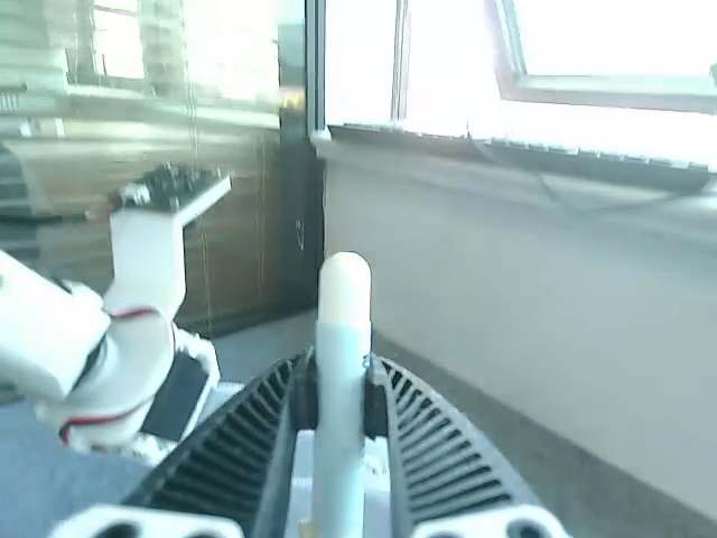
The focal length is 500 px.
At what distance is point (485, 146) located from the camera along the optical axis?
19.26 inches

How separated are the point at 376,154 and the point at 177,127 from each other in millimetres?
254

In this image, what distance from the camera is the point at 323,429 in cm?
12.5

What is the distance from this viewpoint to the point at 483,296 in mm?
593

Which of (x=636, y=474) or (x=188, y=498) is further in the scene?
(x=636, y=474)

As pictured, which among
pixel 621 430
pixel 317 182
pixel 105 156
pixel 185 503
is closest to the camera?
pixel 185 503

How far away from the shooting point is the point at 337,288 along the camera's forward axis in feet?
0.397

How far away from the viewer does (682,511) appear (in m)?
0.458

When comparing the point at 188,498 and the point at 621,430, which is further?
the point at 621,430

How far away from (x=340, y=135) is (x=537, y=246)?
0.294m

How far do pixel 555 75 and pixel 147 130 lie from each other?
2.211ft

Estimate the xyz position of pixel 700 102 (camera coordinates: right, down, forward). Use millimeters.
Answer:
(466, -237, 716)

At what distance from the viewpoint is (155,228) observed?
21.6 centimetres

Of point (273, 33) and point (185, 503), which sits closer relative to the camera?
point (185, 503)

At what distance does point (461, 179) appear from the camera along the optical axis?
54.1 centimetres

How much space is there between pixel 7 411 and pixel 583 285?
0.620 m

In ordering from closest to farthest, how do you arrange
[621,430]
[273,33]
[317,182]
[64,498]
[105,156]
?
1. [64,498]
2. [621,430]
3. [105,156]
4. [273,33]
5. [317,182]

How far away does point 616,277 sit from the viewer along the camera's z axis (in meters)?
0.468

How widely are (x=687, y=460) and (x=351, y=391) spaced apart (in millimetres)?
467

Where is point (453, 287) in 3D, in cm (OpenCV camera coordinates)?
(10.1, 2.2, 62.6)

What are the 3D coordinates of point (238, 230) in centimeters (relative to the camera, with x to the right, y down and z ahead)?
(-19.6, -5.7, 73.9)

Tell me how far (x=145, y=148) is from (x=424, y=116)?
1.524ft

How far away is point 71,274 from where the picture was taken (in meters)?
0.608
